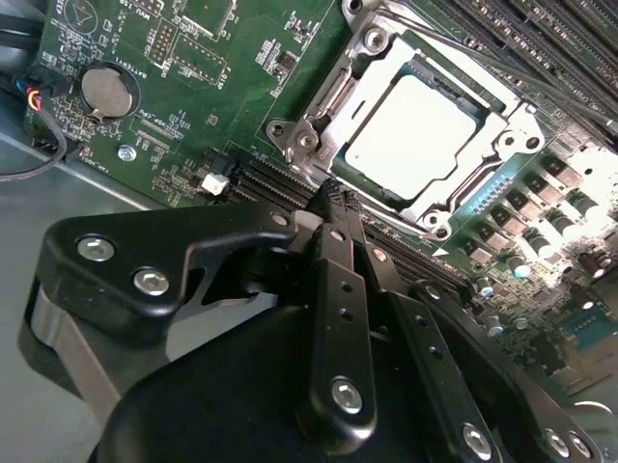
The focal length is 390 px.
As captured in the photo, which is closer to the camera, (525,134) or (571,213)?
(525,134)

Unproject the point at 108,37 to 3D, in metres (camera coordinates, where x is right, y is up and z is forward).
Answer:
(-0.077, 0.075, 0.147)

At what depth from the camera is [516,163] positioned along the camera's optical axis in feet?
0.551

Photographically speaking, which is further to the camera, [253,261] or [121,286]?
[253,261]

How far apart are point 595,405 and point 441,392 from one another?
0.613 ft

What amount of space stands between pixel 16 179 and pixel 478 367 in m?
0.171

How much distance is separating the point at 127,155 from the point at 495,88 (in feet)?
0.520

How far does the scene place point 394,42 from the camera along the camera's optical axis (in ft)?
0.452

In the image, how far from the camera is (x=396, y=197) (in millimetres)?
177

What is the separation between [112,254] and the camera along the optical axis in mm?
71

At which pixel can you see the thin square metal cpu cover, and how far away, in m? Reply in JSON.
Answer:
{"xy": [482, 145], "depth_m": 0.158}

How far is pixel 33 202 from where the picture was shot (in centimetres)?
15.0

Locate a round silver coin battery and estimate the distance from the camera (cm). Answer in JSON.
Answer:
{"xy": [107, 89], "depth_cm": 15.2}

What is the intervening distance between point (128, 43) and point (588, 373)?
276mm

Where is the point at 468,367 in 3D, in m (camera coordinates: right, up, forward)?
(0.041, -0.035, 0.097)

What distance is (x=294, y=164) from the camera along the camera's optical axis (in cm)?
16.9

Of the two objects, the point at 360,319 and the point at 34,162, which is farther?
the point at 34,162

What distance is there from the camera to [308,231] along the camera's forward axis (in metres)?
0.122

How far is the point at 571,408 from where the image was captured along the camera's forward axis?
0.657 feet
